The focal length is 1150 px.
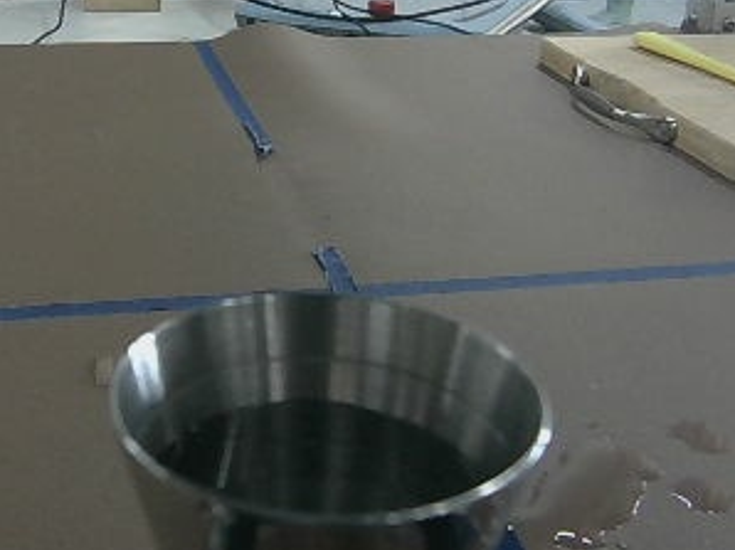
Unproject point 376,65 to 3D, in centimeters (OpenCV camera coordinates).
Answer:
(0.6, -13.4, 73.0)

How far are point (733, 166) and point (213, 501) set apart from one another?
46.2 cm

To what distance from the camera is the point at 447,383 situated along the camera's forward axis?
0.542 feet

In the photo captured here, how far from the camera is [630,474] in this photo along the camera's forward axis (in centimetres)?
32.7

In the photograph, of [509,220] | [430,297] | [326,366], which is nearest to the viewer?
[326,366]

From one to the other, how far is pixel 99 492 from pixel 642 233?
0.27 meters

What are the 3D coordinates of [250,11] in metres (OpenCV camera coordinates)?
(-0.128, -0.291, 1.241)

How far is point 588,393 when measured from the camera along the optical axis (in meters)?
0.37

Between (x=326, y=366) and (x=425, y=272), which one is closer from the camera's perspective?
(x=326, y=366)

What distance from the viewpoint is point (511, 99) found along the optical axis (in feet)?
2.21

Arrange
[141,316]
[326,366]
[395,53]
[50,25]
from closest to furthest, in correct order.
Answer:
[326,366]
[141,316]
[395,53]
[50,25]

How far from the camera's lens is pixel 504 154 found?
0.58 metres

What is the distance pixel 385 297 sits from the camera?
1.378ft

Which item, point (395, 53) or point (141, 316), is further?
point (395, 53)

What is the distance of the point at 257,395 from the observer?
16.7 centimetres

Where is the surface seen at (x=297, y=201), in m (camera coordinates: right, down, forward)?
(-0.031, -0.033, 0.503)

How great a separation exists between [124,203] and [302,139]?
0.412ft

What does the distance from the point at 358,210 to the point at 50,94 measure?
23.3 centimetres

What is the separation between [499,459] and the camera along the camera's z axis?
6.17 inches

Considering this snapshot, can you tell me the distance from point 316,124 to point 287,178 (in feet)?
0.29

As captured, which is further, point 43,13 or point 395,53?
point 43,13

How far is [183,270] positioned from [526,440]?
0.29m

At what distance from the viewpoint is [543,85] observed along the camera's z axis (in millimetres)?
706
